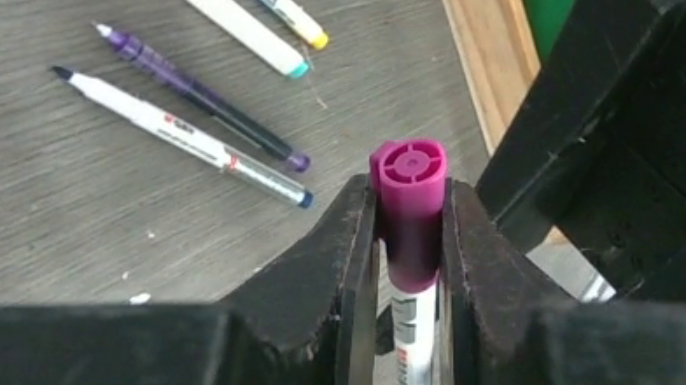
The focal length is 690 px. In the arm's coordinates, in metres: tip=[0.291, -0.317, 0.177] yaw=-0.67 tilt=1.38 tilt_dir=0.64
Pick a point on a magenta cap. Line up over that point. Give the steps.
Magenta cap: pixel (406, 168)
Spot straight below the gripper: (35, 256)
Gap right in the picture: about -0.023 m, after correcting for the viewing angle (in raw pixels, the point is right of the landing spot)
Gap up in the picture: about -0.003 m
Picture right, in the arm's axes = (cos(yaw), sin(yaw)) = (cos(-0.67), sin(-0.67)) = (0.784, -0.621)
Picture up, in the arm's axes = (-sin(yaw), cos(yaw)) = (0.621, 0.784)
Move = gap right * picture right + gap up * picture up = -0.023 * (0.784, -0.621) + (-0.003) * (0.621, 0.784) = (-0.020, 0.012) m
Target = tip + move = (0.291, -0.317) + (-0.020, 0.012) = (0.271, -0.305) m
Distance to move = sqrt((-0.020)^2 + 0.012^2) = 0.023 m
Lined up before moving (within 0.02 m)? 0.023 >= 0.02, so no
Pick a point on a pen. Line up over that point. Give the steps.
Pen: pixel (158, 121)
Spot straight below the gripper: (35, 256)
Gap right in the picture: about 0.032 m
Gap up in the picture: about 0.057 m
Picture right, in the arm's axes = (cos(yaw), sin(yaw)) = (cos(-0.67), sin(-0.67)) = (0.784, -0.621)
Picture up, in the arm's axes = (-sin(yaw), cos(yaw)) = (0.621, 0.784)
Move = gap right * picture right + gap up * picture up = 0.032 * (0.784, -0.621) + 0.057 * (0.621, 0.784) = (0.060, 0.025) m
Target = tip + move = (0.291, -0.317) + (0.060, 0.025) = (0.351, -0.292) m
Distance to move = sqrt(0.060^2 + 0.025^2) = 0.065 m
Lined up before moving (within 0.02 m)? 0.065 >= 0.02, so no
